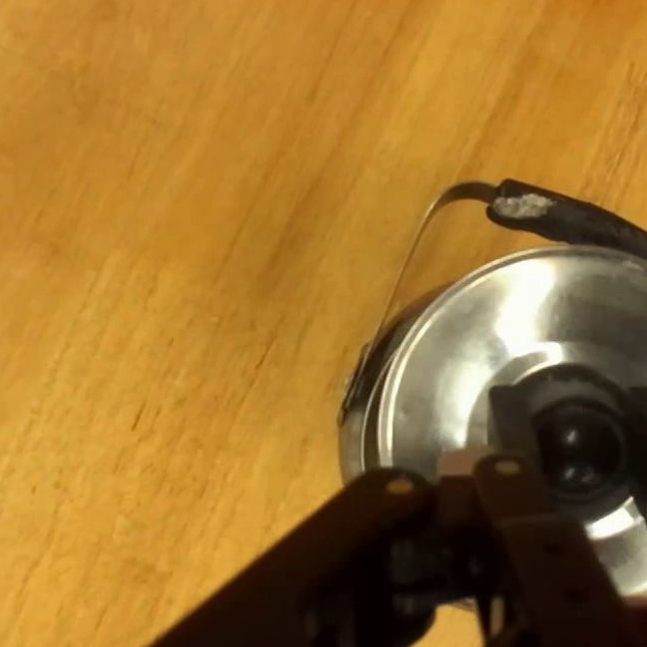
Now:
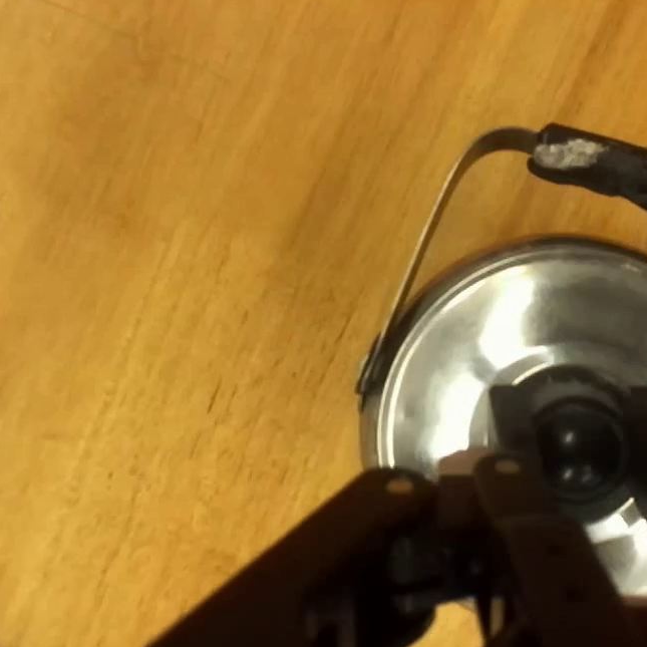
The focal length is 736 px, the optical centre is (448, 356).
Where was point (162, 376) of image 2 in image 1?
[88, 396]
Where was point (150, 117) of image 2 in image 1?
[85, 154]
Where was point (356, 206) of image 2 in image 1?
[278, 244]
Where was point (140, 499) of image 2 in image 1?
[63, 512]
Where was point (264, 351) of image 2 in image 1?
[188, 375]
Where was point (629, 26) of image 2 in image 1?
[524, 99]
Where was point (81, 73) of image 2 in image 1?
[18, 110]
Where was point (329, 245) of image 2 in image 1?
[252, 279]
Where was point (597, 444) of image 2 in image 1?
moved
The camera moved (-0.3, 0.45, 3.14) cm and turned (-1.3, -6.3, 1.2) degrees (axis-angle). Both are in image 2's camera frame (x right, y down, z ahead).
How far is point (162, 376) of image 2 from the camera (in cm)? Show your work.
Same point in image 1: (88, 396)
Lens distortion: small
Corrected for the turn = (88, 396) rotated by (1.3, 6.3, -1.2) degrees = (185, 384)
Parallax in x = 185 − 162 = 23 px
Pixels from centre = 185 − 448 = -263 px
Depth = (focal length × move right − pixels from centre × move ahead) ÷ parallax = (736 × (-0.3) − (-263) × 3.14) ÷ 23 = (-220.8 − (-825.82)) ÷ 23 = 605.02 ÷ 23 = 26.3 cm
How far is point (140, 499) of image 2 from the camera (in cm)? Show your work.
Same point in image 1: (63, 512)
Lens distortion: small
Corrected for the turn = (63, 512) rotated by (1.3, 6.3, -1.2) degrees = (165, 494)
Parallax in x = 165 − 140 = 25 px
Pixels from centre = 165 − 448 = -283 px
Depth = (focal length × move right − pixels from centre × move ahead) ÷ parallax = (736 × (-0.3) − (-283) × 3.14) ÷ 25 = (-220.8 − (-888.62)) ÷ 25 = 667.82 ÷ 25 = 26.7 cm
